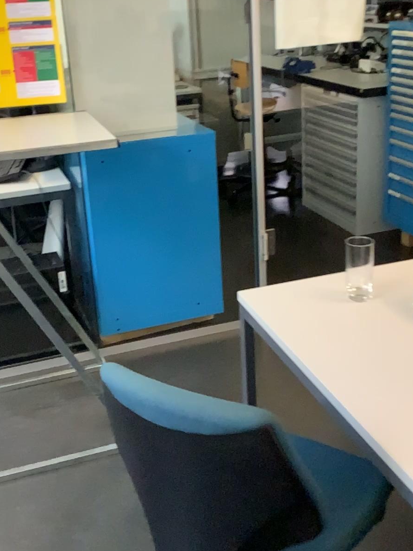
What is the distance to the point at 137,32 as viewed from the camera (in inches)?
112

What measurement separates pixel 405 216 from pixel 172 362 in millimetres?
1763

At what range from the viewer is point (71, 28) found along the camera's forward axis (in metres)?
2.75

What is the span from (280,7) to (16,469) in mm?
2138

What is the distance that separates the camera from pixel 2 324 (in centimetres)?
313

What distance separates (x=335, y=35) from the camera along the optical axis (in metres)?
3.07

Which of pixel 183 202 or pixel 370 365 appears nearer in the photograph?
pixel 370 365

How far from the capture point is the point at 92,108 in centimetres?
290

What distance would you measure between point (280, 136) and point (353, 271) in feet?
9.60

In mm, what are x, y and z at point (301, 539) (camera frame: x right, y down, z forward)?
(176, 487, 1425)

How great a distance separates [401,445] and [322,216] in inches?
137

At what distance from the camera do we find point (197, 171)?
3169mm

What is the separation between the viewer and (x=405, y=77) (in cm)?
385

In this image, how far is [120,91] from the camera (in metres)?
2.91

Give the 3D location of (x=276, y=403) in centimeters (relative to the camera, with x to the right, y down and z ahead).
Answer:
(28, 51, 301)

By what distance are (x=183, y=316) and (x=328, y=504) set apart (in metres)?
1.82

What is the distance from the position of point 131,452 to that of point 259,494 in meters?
0.24

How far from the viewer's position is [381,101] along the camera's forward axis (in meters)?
4.18

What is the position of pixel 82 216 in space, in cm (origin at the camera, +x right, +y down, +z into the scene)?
(-52, -25, 302)
